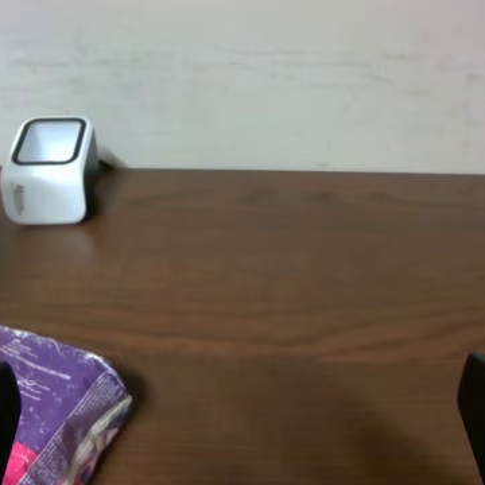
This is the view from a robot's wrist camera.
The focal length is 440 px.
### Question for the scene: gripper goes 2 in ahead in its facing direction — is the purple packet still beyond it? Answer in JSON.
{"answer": true}

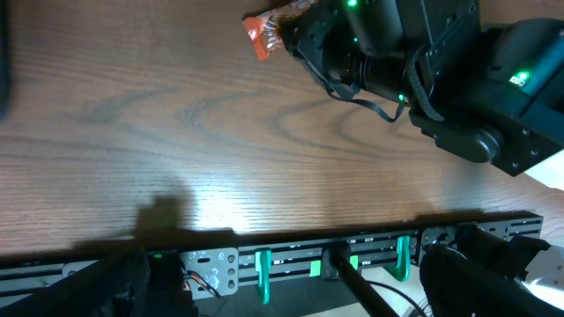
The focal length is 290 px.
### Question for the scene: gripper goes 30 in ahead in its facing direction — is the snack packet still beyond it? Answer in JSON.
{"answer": false}

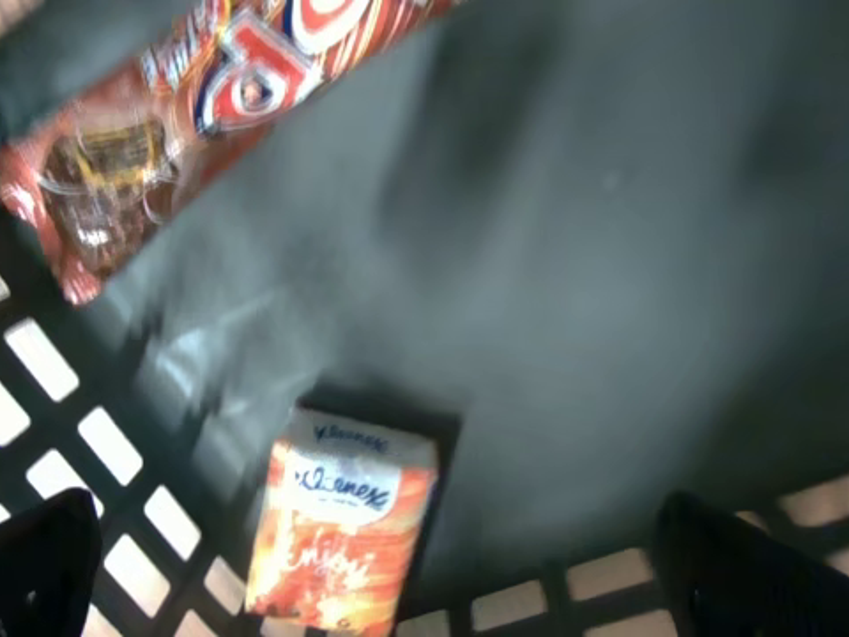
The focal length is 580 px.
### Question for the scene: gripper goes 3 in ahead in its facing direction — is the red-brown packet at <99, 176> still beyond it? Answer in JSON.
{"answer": true}

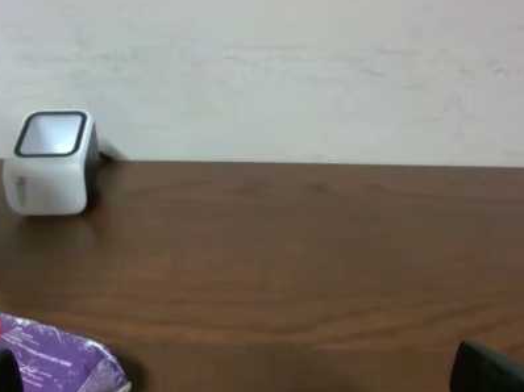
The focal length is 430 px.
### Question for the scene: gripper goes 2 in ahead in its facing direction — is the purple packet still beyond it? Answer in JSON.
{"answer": true}

